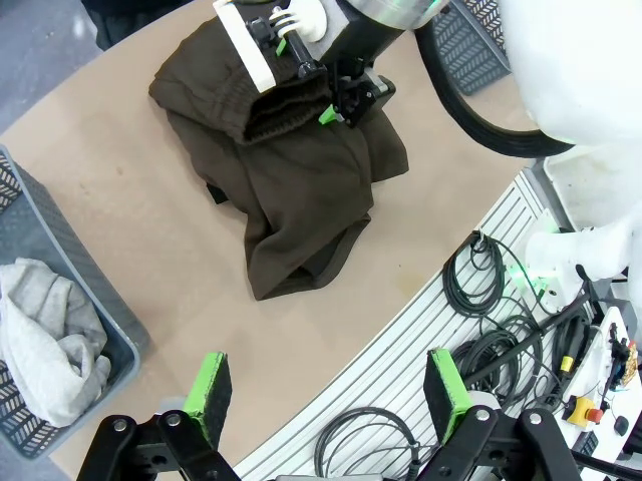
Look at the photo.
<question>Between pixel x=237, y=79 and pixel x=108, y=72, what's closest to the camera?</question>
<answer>pixel x=237, y=79</answer>
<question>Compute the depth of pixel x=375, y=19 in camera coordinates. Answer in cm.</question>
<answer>21.4 cm</answer>
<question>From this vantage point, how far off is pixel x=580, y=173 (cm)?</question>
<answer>156.7 cm</answer>
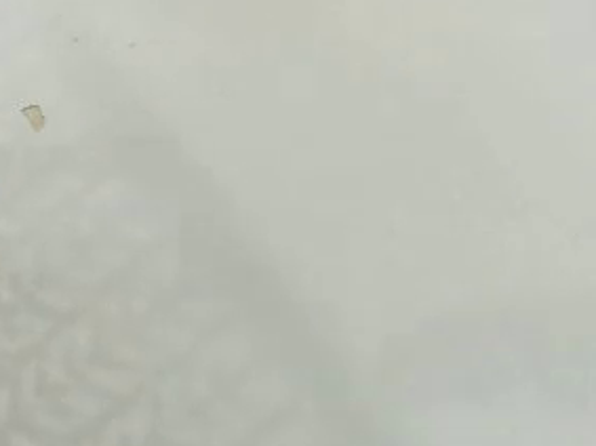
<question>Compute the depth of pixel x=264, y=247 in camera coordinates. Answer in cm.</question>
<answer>26.1 cm</answer>
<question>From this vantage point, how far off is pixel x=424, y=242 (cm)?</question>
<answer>26.0 cm</answer>
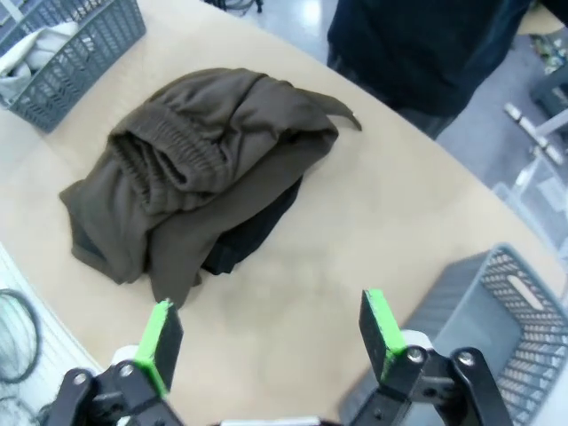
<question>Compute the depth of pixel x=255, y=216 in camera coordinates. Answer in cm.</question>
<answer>37.9 cm</answer>
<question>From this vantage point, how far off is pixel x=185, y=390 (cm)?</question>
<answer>39.3 cm</answer>
